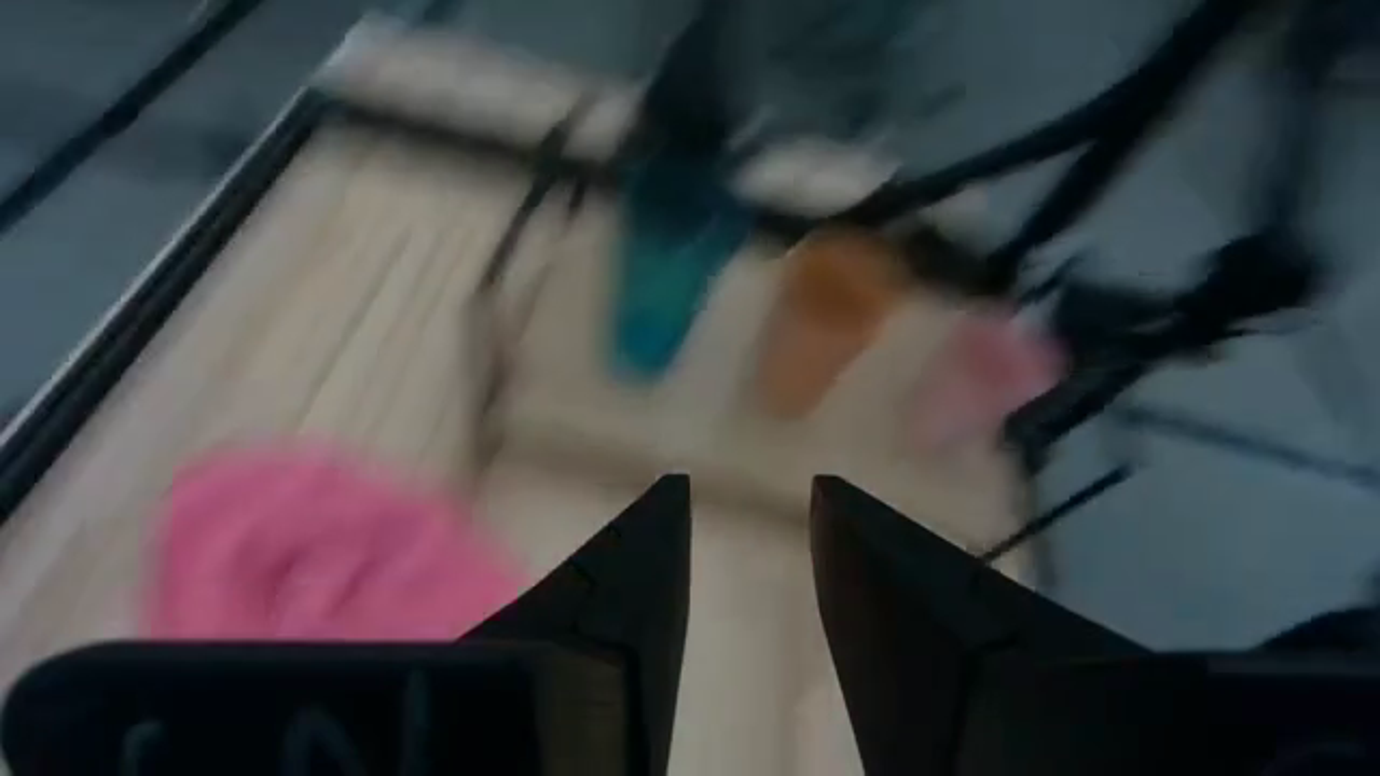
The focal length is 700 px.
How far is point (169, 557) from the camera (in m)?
0.428
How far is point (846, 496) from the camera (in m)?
0.096
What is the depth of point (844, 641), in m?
0.089
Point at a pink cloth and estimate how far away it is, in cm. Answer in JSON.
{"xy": [309, 552], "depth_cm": 43.6}
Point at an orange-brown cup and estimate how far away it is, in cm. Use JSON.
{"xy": [842, 279], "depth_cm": 49.2}
